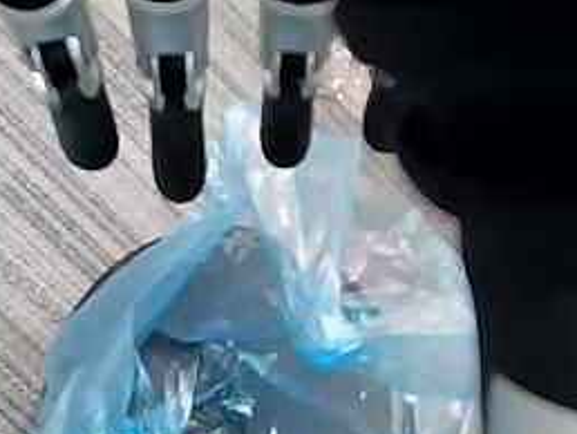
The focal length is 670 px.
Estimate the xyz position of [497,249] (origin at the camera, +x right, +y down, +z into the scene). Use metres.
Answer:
(0.017, 0.003, 0.056)

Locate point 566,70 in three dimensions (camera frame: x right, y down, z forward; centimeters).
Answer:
(1.9, -1.0, 5.0)

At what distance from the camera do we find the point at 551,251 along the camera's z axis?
0.053 m

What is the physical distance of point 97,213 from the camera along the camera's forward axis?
1.914 ft

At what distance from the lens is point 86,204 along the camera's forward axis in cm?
58.2

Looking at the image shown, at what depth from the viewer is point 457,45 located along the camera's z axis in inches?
2.05

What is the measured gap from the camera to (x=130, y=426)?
529 millimetres

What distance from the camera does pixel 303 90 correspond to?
15.8 cm

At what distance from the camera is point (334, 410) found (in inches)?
18.08

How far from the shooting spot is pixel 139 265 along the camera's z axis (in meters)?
0.310

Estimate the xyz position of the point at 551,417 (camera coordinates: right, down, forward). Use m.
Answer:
(0.023, 0.018, 0.060)

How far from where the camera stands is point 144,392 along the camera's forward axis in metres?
0.535
